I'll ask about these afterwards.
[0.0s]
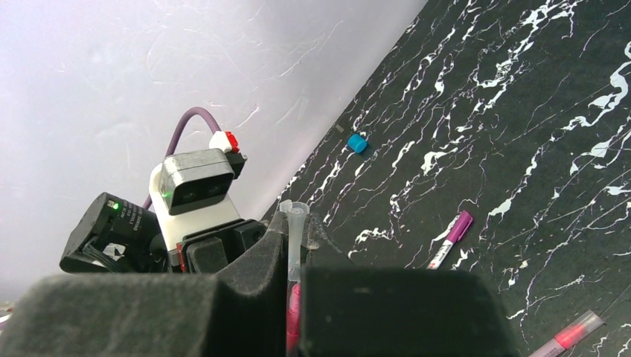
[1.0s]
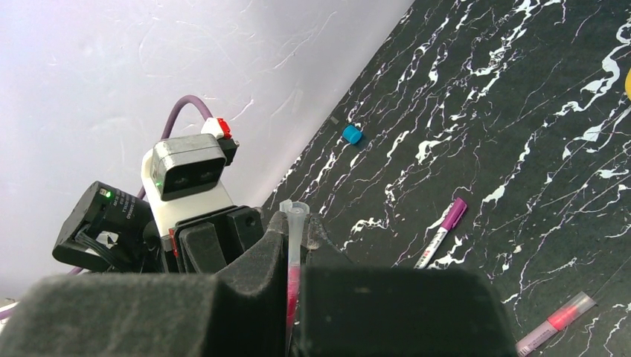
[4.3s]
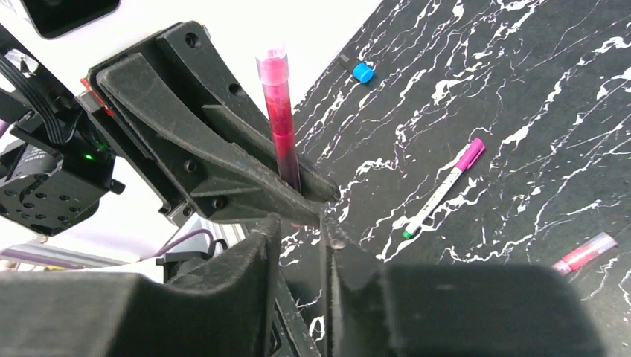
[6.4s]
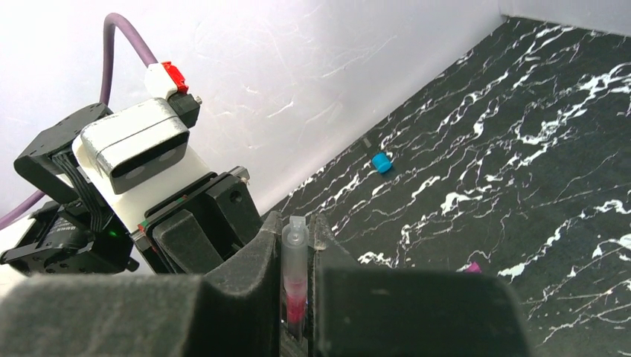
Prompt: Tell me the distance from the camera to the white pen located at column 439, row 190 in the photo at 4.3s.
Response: 37.7 centimetres

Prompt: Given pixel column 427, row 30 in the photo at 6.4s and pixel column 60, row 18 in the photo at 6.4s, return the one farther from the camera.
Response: pixel column 427, row 30 in the photo at 6.4s

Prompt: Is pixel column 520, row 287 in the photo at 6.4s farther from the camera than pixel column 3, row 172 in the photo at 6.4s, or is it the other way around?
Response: pixel column 3, row 172 in the photo at 6.4s

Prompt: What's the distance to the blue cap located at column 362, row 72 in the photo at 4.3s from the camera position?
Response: 53.4 centimetres

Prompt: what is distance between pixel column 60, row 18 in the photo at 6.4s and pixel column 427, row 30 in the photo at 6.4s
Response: 60.7 centimetres

